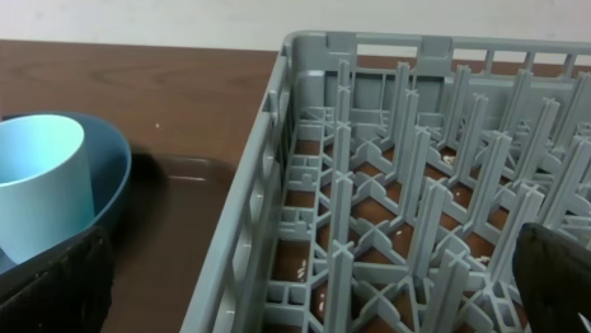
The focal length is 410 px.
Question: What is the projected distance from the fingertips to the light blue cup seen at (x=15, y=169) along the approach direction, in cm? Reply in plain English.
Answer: The forward distance from the fingertips along the tool axis to the light blue cup seen at (x=15, y=169) is 16.5 cm.

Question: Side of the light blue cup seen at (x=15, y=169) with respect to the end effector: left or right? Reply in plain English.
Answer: Relative to the gripper, the light blue cup seen at (x=15, y=169) is on the left.

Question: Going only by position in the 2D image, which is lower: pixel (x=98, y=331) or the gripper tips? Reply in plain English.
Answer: In the 2D image, pixel (x=98, y=331) appears lower than the gripper tips.

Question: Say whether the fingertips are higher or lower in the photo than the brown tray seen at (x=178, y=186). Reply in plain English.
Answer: The fingertips are lower in the photo.

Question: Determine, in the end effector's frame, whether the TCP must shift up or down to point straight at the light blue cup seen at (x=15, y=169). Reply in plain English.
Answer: To aim directly at the light blue cup seen at (x=15, y=169), the end effector must shift, in its own frame, down.

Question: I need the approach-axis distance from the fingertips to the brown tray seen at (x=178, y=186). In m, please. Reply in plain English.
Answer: Ignoring sideways offset, the brown tray seen at (x=178, y=186) is ahead of the fingertips along the gripper's pointing direction by 0.227 m.

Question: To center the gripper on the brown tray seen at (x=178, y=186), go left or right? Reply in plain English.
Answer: With the gripper as reference, the brown tray seen at (x=178, y=186) sits to the left.

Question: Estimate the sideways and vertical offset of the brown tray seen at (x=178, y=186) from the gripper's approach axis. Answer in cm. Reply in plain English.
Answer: In the tool frame, pointing the fingers straight at the brown tray seen at (x=178, y=186) calls for a shift of 11.1 cm left and 13.9 cm down.

